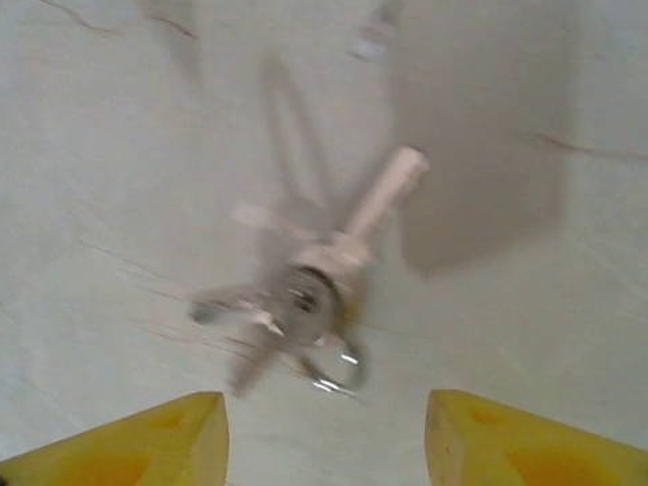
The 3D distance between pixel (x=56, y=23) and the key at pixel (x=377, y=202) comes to 8.3 cm.
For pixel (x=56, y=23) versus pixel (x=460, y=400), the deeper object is pixel (x=56, y=23).
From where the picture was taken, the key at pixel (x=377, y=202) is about 10.0 cm away.
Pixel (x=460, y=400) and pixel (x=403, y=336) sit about 2.2 cm from each other.
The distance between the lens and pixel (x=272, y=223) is 11.0 cm.
